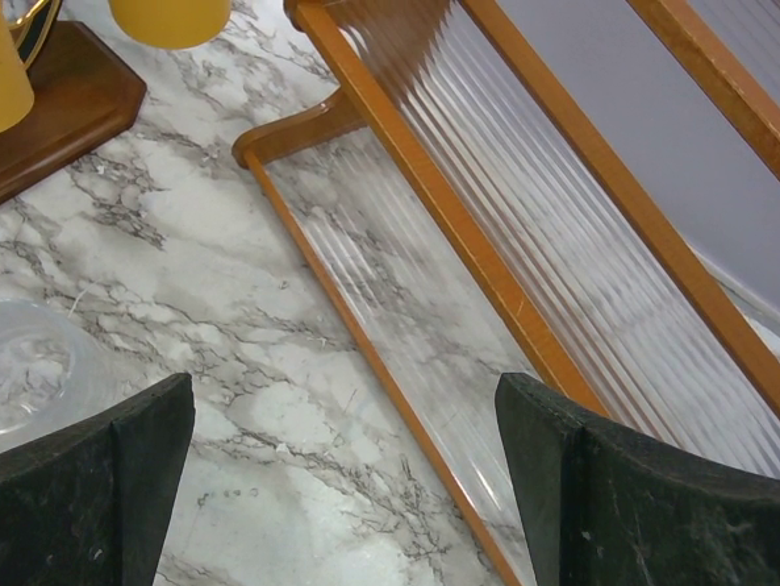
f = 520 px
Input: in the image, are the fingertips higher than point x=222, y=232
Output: no
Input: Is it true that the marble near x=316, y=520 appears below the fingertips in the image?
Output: yes
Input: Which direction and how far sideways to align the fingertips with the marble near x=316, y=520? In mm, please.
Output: 31 mm left
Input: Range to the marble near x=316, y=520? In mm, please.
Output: 378 mm
